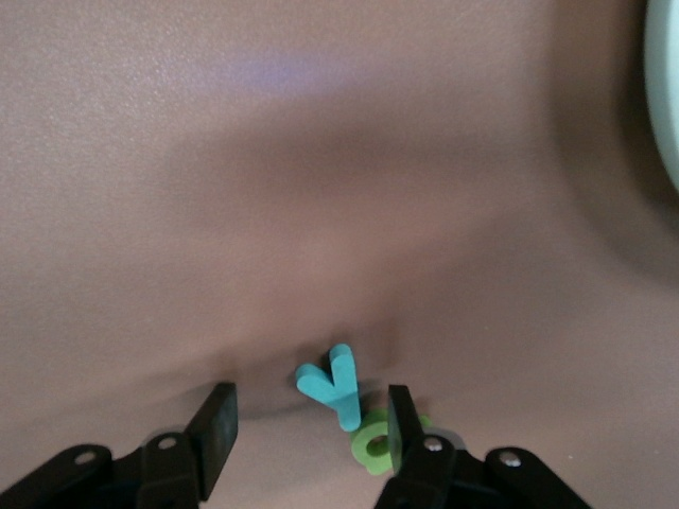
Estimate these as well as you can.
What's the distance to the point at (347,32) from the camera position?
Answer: 0.13m
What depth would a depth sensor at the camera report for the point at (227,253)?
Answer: 0.14m
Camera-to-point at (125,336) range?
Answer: 0.15m
